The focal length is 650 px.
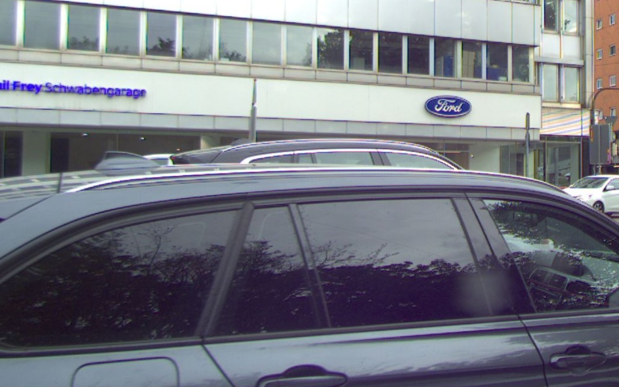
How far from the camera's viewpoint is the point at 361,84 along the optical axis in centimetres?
2572

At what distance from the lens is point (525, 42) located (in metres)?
27.4

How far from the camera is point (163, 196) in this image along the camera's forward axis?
6.45 ft

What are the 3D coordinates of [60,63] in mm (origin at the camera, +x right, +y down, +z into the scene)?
(-8248, -4278, 23677)

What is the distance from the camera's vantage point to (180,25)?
1046 inches

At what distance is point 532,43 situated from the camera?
31458mm

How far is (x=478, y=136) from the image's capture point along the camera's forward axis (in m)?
27.7

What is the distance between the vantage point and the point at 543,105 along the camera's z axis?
30990mm

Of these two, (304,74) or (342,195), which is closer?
(342,195)

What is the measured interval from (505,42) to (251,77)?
39.7 feet

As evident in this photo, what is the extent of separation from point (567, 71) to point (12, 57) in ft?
83.6

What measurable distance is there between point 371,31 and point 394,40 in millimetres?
2167

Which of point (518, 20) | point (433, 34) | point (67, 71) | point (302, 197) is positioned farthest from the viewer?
point (433, 34)

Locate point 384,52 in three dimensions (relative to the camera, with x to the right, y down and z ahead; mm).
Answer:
(3941, -7095, 33294)

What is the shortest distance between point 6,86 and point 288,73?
30.4 feet

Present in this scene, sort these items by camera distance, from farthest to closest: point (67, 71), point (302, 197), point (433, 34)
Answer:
point (433, 34) > point (67, 71) > point (302, 197)

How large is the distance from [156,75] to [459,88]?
1189cm

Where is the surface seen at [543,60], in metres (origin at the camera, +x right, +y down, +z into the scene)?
(12.40, -6.75, 32.55)

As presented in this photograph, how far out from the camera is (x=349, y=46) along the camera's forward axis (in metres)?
29.4

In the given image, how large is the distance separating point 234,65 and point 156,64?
2665 millimetres

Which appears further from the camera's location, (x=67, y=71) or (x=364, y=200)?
(x=67, y=71)

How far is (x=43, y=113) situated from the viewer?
23683mm
